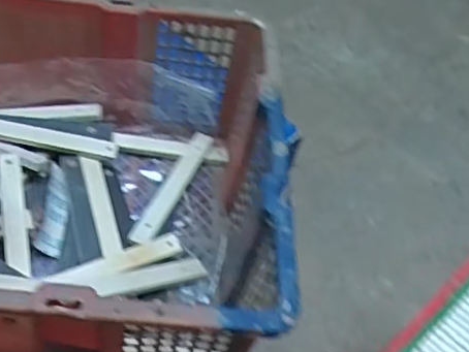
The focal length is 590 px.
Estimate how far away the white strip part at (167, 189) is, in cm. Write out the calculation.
Edge pixels: (206, 135), (136, 243)
Real size ≈ 13.9 cm
Size in the image = √((206 - 136)² + (243 - 135)²) = 129 px
Depth = focal length × real size / size in the image = 590 × 13.9 / 129 = 63.6 cm
